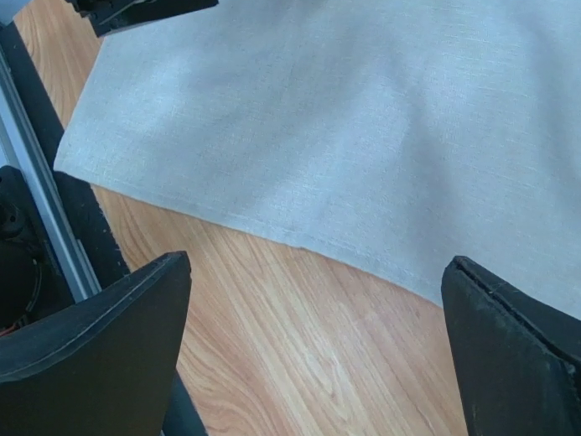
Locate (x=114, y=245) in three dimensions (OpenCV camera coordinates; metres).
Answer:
(-0.127, 0.020, 0.399)

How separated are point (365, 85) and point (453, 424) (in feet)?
0.68

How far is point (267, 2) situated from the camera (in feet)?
1.29

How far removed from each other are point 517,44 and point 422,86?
60 mm

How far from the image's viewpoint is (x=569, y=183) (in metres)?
0.28

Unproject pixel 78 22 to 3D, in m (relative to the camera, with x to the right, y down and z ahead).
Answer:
(-0.182, -0.169, 0.470)

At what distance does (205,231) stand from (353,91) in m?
0.14

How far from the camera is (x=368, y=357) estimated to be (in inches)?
12.01

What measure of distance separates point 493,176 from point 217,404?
0.21 m

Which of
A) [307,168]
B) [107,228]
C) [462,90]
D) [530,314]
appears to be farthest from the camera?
[107,228]

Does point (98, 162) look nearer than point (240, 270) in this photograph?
No

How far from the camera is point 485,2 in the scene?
0.33m

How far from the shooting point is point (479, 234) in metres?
0.29

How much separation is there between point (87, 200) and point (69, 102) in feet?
0.30

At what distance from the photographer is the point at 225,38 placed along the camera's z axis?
0.40 meters

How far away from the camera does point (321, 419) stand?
0.31 m

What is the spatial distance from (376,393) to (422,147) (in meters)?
0.14

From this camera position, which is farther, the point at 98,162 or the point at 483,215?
the point at 98,162

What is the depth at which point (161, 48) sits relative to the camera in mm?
424

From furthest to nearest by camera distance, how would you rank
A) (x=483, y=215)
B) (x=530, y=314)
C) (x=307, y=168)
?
(x=307, y=168)
(x=483, y=215)
(x=530, y=314)

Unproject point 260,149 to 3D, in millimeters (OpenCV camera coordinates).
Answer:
(-20, -46, 366)

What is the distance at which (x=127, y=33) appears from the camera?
1.452ft

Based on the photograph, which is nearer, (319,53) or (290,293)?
(290,293)
